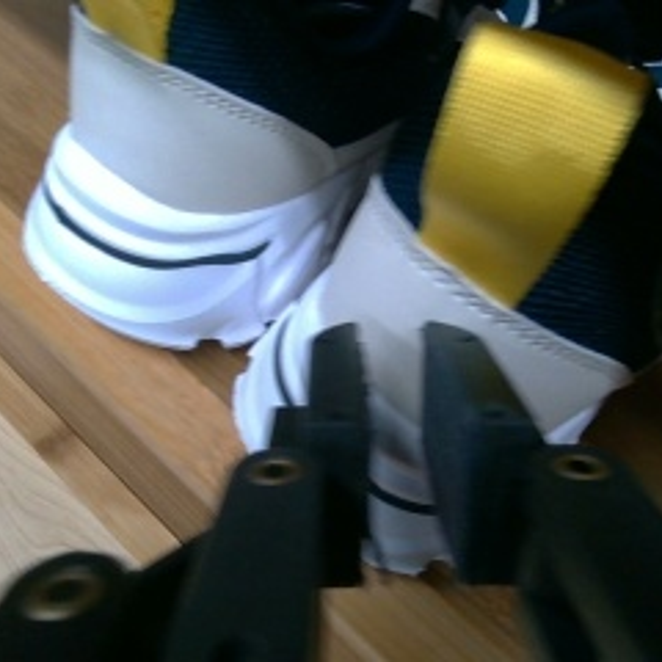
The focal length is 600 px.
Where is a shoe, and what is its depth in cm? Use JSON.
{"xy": [569, 213], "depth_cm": 10.6}
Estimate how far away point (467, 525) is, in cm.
7.8
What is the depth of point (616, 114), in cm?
9.9
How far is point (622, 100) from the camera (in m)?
0.10
